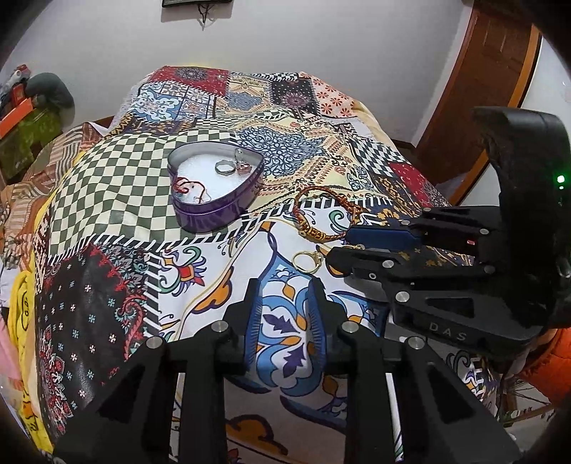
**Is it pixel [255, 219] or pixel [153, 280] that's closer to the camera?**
pixel [153, 280]

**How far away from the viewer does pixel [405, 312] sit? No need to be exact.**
84 millimeters

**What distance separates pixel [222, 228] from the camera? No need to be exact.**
191 millimeters

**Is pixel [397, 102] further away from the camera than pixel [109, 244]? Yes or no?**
yes

